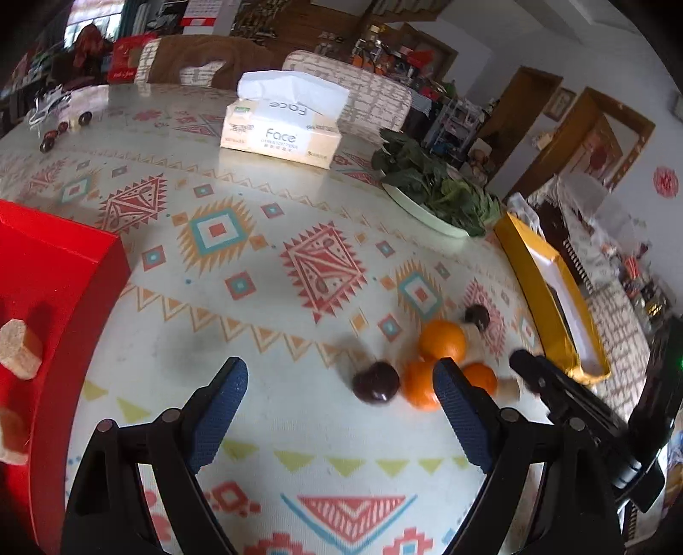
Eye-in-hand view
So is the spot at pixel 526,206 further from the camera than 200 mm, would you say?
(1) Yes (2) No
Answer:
1
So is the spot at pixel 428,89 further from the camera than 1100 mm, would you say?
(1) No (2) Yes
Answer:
2
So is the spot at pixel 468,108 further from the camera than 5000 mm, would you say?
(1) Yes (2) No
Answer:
2
